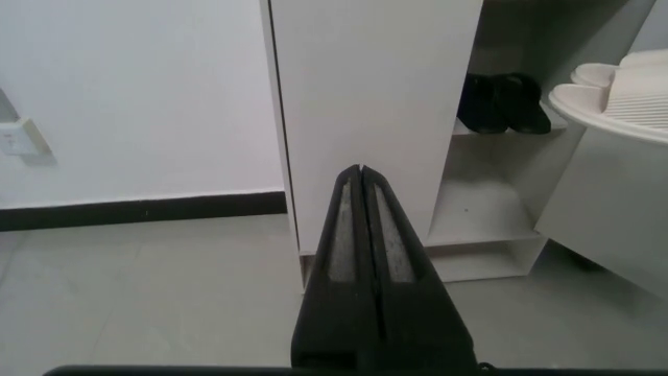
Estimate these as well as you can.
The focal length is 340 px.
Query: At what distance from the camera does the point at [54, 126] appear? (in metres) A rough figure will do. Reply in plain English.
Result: The z-distance from the camera to the point at [54, 126] is 0.73 metres.
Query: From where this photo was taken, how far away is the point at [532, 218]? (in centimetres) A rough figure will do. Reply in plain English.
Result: The z-distance from the camera to the point at [532, 218] is 71 centimetres.
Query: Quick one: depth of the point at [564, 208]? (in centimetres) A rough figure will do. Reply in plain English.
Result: Seen from the camera, the point at [564, 208] lies at a depth of 62 centimetres.
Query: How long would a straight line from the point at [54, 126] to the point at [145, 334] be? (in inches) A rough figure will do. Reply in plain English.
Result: Taking depth into account, the point at [54, 126] and the point at [145, 334] are 19 inches apart.
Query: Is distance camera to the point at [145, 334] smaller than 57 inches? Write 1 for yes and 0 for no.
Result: 1
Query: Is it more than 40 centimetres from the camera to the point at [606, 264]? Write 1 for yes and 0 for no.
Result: 1
